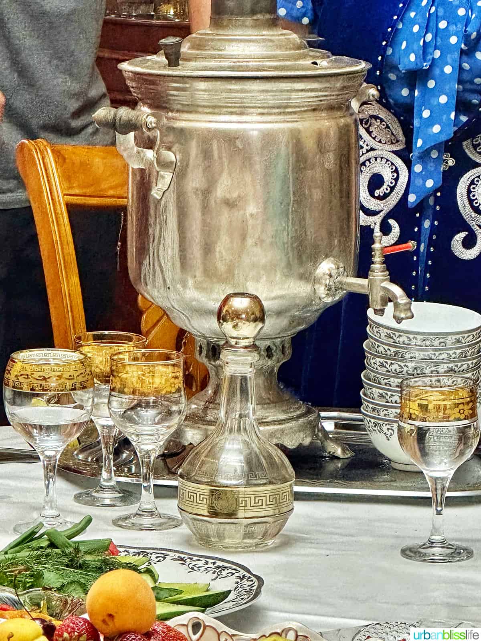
* **physical length of the gold-rimmed wine glass located at (147,420):** 0.17 m
* **distance from the wine glass foot located at (437,553) to the gold-rimmed wine glass located at (147,420):** 0.30 m
* **width of the gold-rimmed wine glass located at (147,420):** 0.07 m
* **the glass decanter z-depth:** 1.55 m
* **the wine glass foot located at (437,553) span:** 0.07 m
* **the glass decanter longest dimension:** 0.23 m
